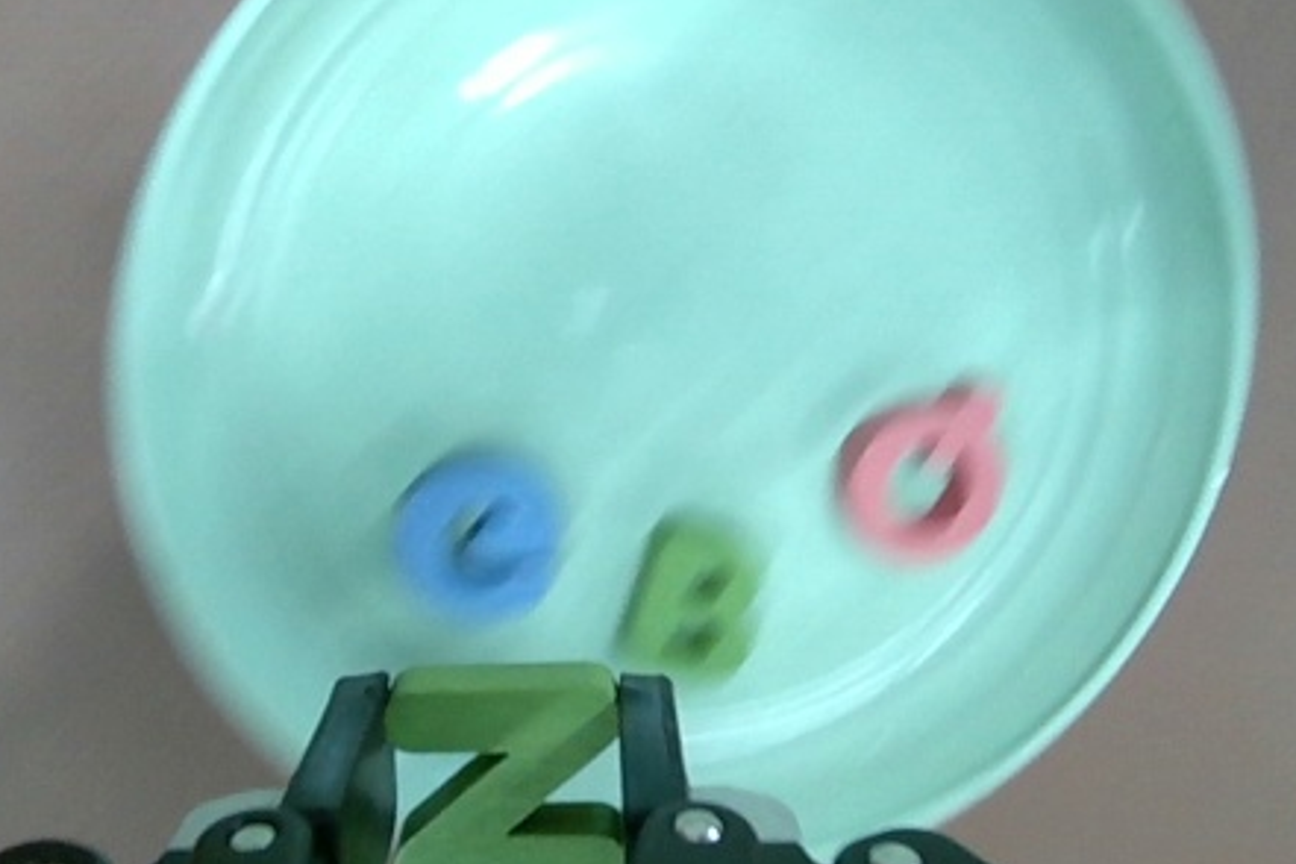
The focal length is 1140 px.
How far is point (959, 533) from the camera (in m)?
0.226
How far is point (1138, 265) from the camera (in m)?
0.214
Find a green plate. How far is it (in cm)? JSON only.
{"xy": [718, 110], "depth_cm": 20.8}
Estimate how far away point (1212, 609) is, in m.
0.248
